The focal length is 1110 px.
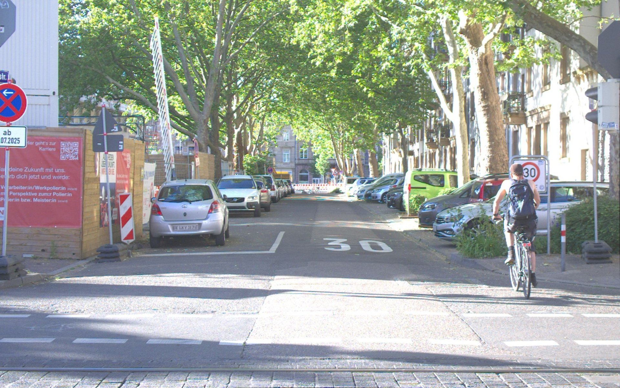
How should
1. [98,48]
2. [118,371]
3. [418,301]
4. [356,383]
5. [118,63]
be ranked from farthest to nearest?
[118,63]
[98,48]
[418,301]
[118,371]
[356,383]

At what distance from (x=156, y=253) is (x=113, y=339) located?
11874 mm

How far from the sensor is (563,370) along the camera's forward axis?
31.2 feet

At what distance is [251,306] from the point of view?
45.3ft

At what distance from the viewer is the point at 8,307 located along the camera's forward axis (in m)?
13.6

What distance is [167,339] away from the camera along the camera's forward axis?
1120 cm

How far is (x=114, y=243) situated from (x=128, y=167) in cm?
210

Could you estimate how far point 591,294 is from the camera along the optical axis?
51.2 ft

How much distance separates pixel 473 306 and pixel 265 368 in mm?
5224

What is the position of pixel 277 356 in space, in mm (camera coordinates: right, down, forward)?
(-275, 1510, 10111)

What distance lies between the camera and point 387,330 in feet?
38.0

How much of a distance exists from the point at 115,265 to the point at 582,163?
89.6 ft

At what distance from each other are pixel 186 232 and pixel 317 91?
53.2m

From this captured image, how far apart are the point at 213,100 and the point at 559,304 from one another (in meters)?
56.2

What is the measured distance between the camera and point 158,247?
25.1 m

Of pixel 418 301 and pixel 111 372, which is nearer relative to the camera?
pixel 111 372

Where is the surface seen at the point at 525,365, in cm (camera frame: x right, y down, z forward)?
(191, 152, 970)

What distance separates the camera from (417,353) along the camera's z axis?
1021cm

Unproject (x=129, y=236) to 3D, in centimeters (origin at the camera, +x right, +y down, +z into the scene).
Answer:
(-402, 103, 2485)

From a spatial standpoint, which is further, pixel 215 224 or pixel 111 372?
pixel 215 224

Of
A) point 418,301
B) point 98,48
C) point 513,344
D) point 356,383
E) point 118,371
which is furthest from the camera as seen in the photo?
point 98,48

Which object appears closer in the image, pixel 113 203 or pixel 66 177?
pixel 66 177

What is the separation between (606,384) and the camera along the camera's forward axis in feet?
28.8
